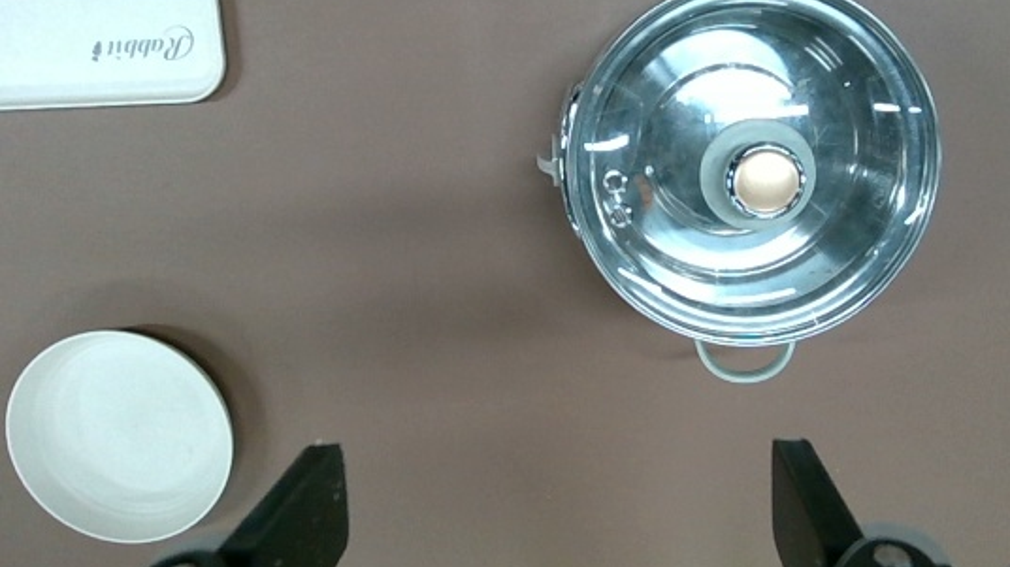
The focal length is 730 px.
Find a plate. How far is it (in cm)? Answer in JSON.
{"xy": [119, 432], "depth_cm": 64.9}
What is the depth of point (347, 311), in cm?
63.2
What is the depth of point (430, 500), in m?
0.659
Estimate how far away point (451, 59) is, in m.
0.595
